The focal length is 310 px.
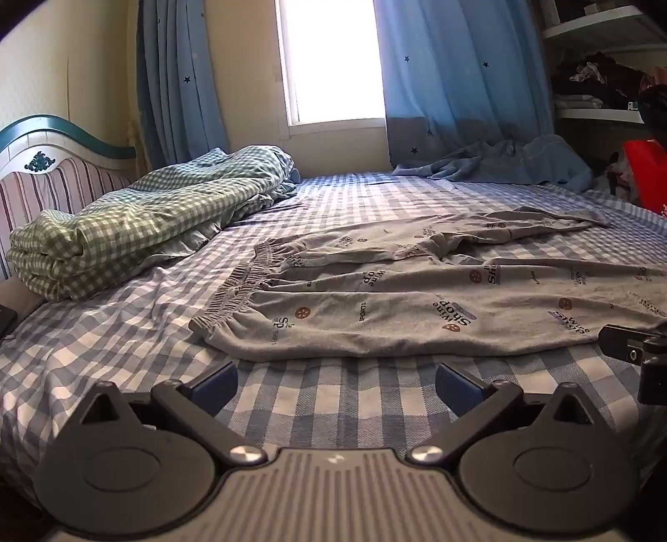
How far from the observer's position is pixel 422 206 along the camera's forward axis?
71.7 cm

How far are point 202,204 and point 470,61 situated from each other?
148.5 centimetres

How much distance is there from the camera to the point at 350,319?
29.7 centimetres

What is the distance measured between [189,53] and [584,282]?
1.732m

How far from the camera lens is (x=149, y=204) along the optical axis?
2.075ft

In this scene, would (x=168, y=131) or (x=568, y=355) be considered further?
(x=168, y=131)

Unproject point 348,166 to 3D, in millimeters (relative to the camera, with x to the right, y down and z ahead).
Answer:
(58, -613, 1459)

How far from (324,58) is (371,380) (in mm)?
1655

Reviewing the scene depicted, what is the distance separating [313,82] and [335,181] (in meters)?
0.638

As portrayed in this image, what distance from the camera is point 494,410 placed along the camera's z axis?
0.072 m

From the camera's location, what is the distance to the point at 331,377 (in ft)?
0.742

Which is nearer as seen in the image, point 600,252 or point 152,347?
point 152,347

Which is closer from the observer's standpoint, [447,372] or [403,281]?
[447,372]

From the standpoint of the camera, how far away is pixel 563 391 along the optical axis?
7.2cm

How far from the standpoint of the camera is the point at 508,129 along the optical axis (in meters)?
1.307

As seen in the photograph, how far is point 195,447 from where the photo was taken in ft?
0.191

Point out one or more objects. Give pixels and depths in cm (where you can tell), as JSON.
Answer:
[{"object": "blue checked bed sheet", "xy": [125, 334], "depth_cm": 30.8}, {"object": "striped headboard", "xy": [50, 180]}, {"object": "folded green checked quilt", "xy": [138, 225], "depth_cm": 48.6}]

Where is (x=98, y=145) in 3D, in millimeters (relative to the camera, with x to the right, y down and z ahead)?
(-1127, -676, 1013)
